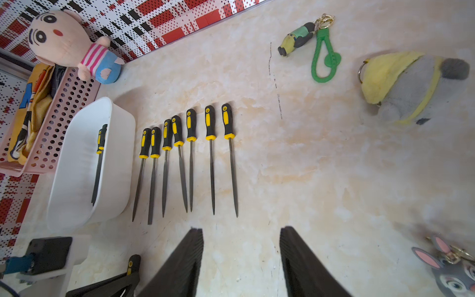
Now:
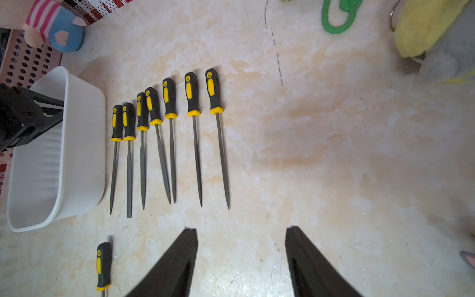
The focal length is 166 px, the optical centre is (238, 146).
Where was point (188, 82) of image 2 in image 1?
[207, 113]
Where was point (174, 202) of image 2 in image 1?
[191, 211]
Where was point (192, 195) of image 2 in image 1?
[206, 205]
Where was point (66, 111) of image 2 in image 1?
[108, 133]
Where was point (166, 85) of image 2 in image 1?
[189, 115]
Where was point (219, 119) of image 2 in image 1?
[231, 143]
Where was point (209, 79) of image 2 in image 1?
[225, 111]
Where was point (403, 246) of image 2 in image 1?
[376, 248]
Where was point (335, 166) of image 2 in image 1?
[322, 182]
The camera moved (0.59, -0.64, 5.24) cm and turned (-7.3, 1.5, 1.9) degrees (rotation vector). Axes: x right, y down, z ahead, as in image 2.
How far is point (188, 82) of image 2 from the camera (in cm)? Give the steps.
Match in image 1: (207, 113)
Lens distortion: small
Corrected for the turn = (207, 113) rotated by (7.3, -1.5, -1.9) degrees = (200, 91)
Shift in x = 200 - 188 = 12 px
Pixels from centre = 200 - 238 = -38 px
Depth = (focal length · move right - pixels from centre · move ahead) / shift = (166 · 0.59 - (-38) · 5.24) / 12 = (97.94 - (-199.12)) / 12 = 297.06 / 12 = 24.8 cm
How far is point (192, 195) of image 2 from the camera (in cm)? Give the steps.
Match in image 1: (206, 205)
Lens distortion: small
Corrected for the turn = (206, 205) rotated by (7.3, -1.5, -1.9) degrees = (204, 183)
Shift in x = 204 - 192 = 12 px
Pixels from centre = 204 - 238 = -34 px
Depth = (focal length · move right - pixels from centre · move ahead) / shift = (166 · 0.59 - (-34) · 5.24) / 12 = (97.94 - (-178.16)) / 12 = 276.1 / 12 = 23.0 cm
